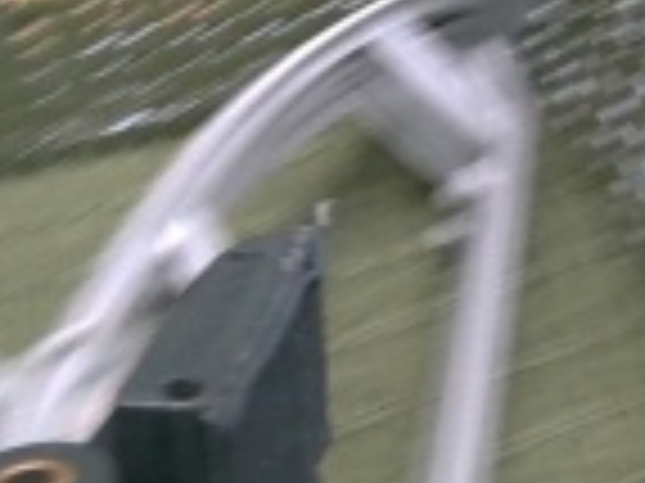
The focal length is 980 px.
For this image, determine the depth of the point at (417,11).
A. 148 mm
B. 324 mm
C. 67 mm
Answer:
B
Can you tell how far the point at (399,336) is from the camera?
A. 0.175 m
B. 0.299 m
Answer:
B
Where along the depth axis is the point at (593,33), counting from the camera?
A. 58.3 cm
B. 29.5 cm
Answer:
B
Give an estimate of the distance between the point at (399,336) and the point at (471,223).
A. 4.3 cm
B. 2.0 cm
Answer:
A
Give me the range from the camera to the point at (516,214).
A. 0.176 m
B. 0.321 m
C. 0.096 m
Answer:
B
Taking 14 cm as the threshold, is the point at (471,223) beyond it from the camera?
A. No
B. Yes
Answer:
B
